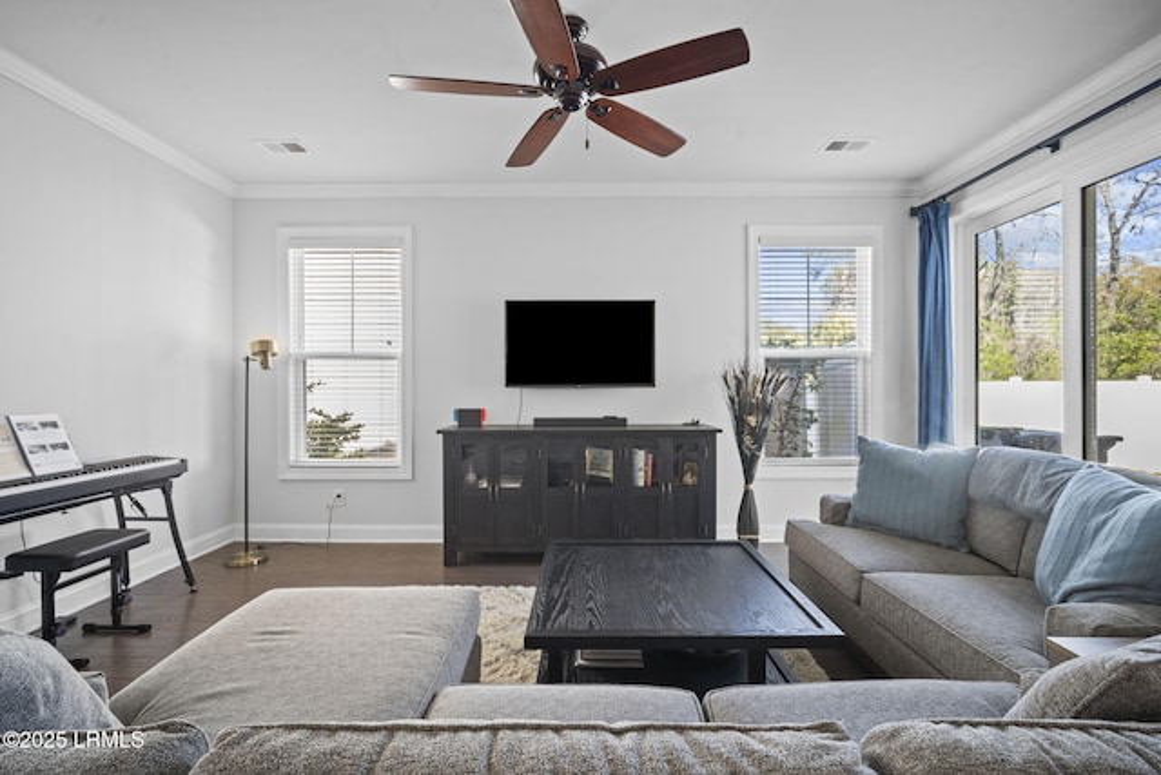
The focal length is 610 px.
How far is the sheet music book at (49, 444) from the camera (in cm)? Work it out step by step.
Endpoints: (6, 416), (82, 467)
Actual size ~ 42.7 cm
Size in the image = sqrt((82 - 6)**2 + (467 - 416)**2) = 92 px
Depth = focal length * actual size / size in the image = 610 * 42.7 / 92 = 283.1 cm
